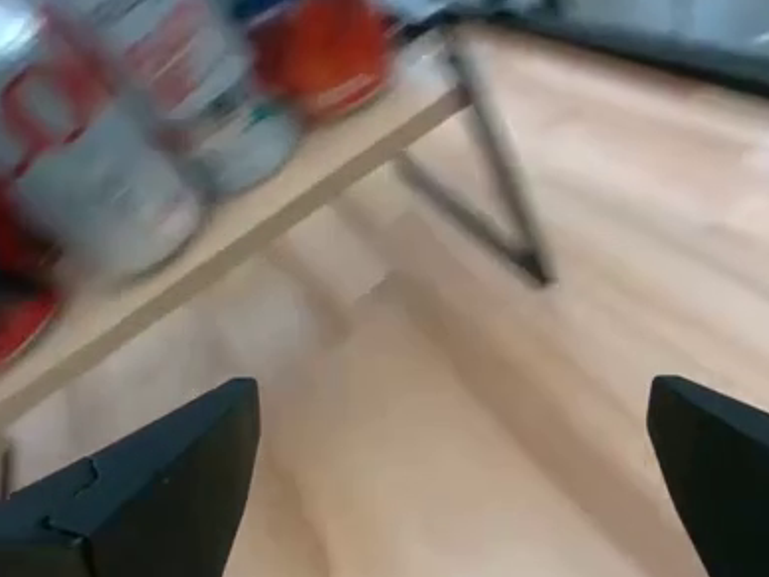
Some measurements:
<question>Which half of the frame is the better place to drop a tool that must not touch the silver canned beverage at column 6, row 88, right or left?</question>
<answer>Right.</answer>
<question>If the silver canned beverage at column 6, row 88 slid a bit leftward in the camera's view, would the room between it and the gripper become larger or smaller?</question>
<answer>Larger.</answer>
